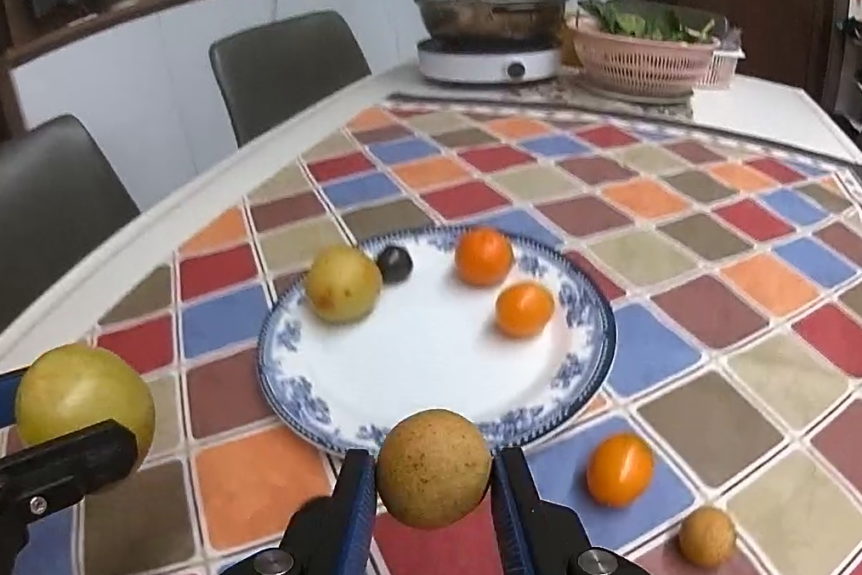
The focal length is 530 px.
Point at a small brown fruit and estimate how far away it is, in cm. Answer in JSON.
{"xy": [434, 469], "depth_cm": 11.1}
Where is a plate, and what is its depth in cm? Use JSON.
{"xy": [583, 367], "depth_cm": 27.7}
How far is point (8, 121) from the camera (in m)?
0.712
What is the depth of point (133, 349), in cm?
33.9
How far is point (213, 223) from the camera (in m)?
0.477
